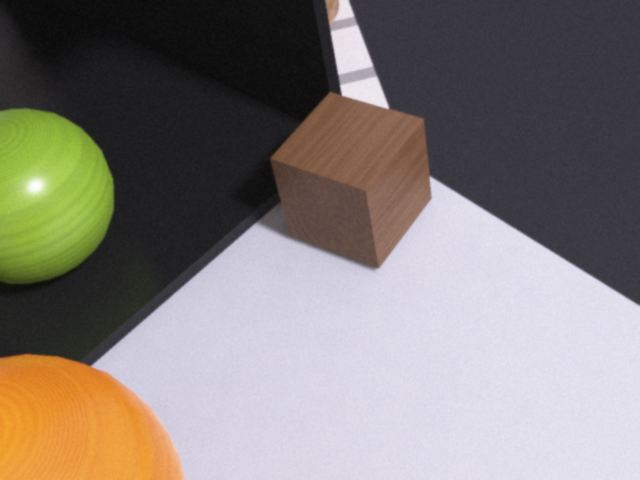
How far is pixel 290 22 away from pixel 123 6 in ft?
0.373

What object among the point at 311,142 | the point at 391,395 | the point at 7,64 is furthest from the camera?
the point at 7,64

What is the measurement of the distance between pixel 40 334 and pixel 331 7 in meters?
0.197

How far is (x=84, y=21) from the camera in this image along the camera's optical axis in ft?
1.574

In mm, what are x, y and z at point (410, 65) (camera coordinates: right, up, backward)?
(133, 257, -1499)

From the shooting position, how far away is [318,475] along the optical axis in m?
0.303

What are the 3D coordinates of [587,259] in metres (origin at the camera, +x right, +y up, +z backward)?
(0.313, -0.023, -1.195)

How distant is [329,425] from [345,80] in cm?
16.8

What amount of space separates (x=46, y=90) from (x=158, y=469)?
9.60 inches

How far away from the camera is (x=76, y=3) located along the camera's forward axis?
47.8cm

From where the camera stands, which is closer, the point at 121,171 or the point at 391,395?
the point at 391,395

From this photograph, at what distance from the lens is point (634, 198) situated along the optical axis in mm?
1250

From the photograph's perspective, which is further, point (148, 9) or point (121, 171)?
point (148, 9)

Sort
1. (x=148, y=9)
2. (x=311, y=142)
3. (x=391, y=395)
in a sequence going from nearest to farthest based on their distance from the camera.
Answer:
(x=391, y=395)
(x=311, y=142)
(x=148, y=9)

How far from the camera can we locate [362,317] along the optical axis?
1.121 feet

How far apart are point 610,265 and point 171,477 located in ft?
3.284

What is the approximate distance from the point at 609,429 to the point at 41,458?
6.39 inches

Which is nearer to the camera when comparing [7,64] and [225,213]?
[225,213]

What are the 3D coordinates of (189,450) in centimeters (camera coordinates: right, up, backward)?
(-4.0, -6.5, -31.6)

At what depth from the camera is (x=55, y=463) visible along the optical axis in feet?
0.764

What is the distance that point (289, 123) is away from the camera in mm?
405

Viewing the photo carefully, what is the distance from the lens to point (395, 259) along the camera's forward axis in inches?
14.07

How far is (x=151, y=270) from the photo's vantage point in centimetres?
36.1
